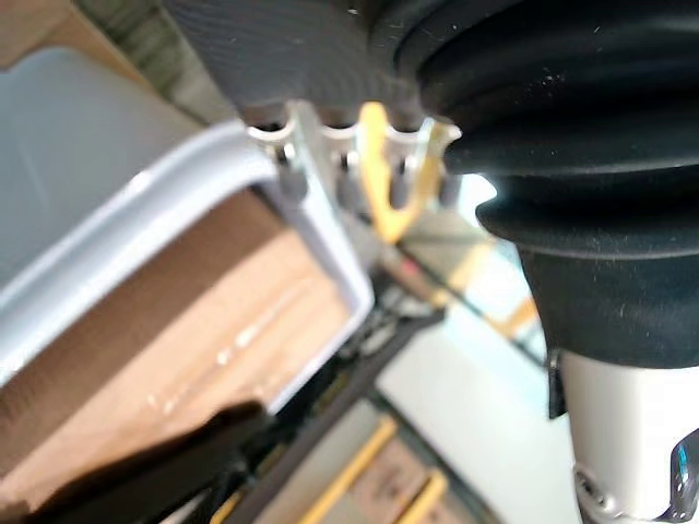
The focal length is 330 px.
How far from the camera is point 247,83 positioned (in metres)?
0.083

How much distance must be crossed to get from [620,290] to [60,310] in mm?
221

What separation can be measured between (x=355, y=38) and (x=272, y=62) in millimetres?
22

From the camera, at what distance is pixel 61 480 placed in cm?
21.9

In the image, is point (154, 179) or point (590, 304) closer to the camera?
point (590, 304)

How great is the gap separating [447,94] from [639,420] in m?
0.081

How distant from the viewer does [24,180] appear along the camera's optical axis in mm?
201

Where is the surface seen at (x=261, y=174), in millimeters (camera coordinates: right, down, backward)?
(-57, -55, -187)

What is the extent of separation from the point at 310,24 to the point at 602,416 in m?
0.107

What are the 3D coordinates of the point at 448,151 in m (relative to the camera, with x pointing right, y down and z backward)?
(0.018, -0.026, -0.070)

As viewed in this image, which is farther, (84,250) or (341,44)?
(84,250)

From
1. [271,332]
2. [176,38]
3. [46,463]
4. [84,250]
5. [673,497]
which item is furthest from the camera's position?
[176,38]

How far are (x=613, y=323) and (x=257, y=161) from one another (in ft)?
0.566

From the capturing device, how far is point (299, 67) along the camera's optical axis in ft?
0.254

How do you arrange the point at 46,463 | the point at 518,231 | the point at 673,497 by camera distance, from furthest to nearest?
the point at 46,463 → the point at 673,497 → the point at 518,231

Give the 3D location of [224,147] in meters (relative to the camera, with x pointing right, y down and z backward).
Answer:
(-0.071, -0.064, -0.170)

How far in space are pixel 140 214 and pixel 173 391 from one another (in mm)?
152

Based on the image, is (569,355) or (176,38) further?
(176,38)

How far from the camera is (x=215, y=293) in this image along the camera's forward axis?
0.685 ft

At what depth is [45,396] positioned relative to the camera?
7.40 inches

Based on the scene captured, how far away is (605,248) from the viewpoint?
5.6 cm

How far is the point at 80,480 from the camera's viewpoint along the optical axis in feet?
0.771

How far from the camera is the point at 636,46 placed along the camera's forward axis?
44mm
